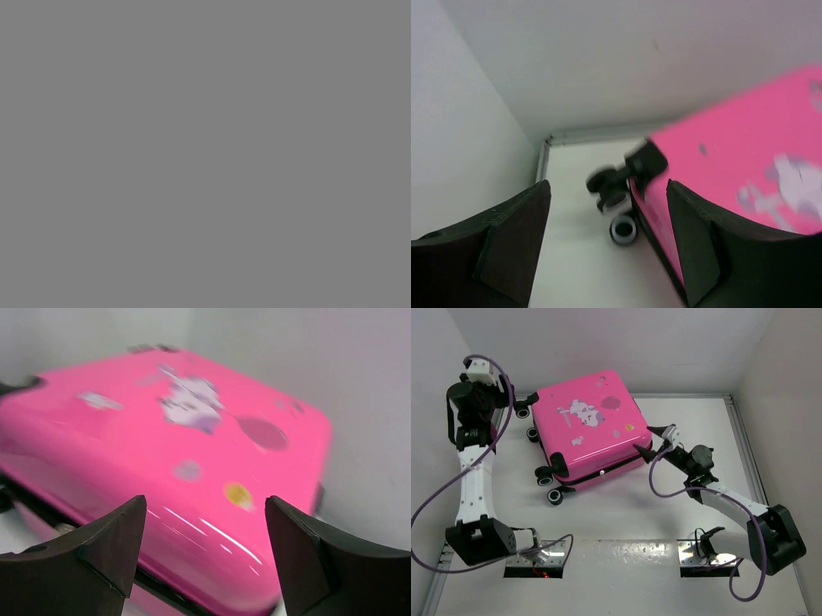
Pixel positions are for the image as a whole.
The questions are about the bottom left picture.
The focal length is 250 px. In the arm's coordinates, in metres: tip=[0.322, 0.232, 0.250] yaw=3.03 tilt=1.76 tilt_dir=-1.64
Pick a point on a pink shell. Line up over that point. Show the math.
Pink shell: pixel (192, 436)
Going straight down, the gripper lands at: (186, 556)
Gap right in the image ≈ -0.003 m
Gap up in the image ≈ 0.148 m
Image right, in the arm's axes = (cos(yaw), sin(yaw)) = (cos(3.03), sin(3.03)) = (-0.994, 0.111)
Image up, in the arm's axes = (-sin(yaw), cos(yaw)) = (-0.111, -0.994)
Move = gap right × image right + gap up × image up = -0.003 × (-0.994, 0.111) + 0.148 × (-0.111, -0.994) = (-0.013, -0.147) m
New position = tip + move = (0.322, 0.232) + (-0.013, -0.147) = (0.309, 0.085) m
Length of the move = √((-0.013)² + (-0.147)²) = 0.148 m
Already lined up (within 0.02 m)? 0.148 ≥ 0.02, so no
